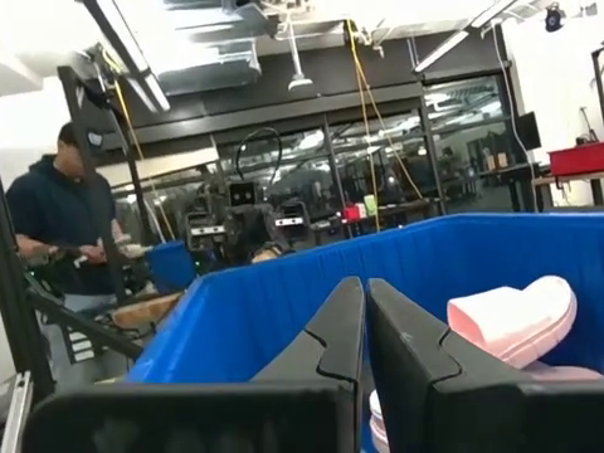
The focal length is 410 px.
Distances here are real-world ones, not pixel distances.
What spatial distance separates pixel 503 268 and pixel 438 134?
5.238 meters

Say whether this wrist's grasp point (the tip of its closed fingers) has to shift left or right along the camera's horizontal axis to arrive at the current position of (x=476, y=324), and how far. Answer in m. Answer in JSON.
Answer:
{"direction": "right", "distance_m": 0.154}

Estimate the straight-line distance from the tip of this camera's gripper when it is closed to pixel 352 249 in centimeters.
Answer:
56.1

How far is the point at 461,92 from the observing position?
5.402 metres

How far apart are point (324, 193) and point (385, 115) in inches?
52.67

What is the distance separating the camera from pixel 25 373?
0.712m

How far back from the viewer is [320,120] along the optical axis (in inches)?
208.73

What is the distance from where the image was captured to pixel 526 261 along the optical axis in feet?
1.617

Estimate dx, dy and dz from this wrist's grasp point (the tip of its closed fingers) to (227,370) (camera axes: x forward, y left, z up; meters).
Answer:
(0.466, 0.121, -0.180)

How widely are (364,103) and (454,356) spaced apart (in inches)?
219.28

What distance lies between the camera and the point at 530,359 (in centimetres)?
37.5

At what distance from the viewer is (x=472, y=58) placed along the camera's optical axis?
5395 millimetres

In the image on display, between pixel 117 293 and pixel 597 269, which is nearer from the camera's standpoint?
pixel 597 269

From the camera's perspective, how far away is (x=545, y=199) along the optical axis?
3.647 m

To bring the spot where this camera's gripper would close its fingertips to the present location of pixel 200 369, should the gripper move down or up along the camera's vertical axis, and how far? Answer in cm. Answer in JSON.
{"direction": "down", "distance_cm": 12.0}

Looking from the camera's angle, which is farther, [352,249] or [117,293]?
[117,293]

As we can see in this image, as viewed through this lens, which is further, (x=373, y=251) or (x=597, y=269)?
(x=373, y=251)

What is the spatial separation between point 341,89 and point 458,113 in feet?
5.310

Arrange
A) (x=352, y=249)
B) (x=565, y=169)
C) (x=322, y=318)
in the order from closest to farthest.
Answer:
(x=322, y=318) → (x=352, y=249) → (x=565, y=169)

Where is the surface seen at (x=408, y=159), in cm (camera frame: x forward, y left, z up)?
(535.1, -141.5, 89.3)

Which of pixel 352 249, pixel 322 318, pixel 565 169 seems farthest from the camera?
pixel 565 169

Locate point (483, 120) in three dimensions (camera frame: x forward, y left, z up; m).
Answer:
(5.401, -2.482, 1.451)

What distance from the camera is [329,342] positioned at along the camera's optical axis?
68 mm

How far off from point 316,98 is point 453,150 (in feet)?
6.398

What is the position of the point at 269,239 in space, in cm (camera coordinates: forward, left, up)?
(62.4, 4.7, -2.0)

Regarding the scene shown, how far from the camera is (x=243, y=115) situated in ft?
17.317

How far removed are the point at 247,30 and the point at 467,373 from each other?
14.713 ft
